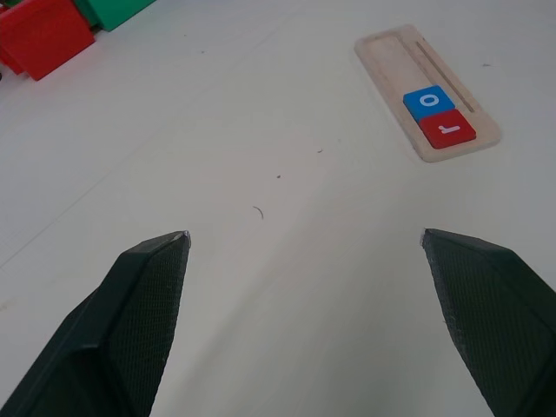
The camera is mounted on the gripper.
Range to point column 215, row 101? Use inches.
approx. 13.1 inches

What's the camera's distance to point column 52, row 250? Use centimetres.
approx. 27.0 centimetres

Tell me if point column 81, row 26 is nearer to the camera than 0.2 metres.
no

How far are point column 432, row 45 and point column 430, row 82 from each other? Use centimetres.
approx. 5.1 centimetres

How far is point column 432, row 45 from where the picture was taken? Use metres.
approx. 0.312 metres

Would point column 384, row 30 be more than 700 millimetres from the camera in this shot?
no

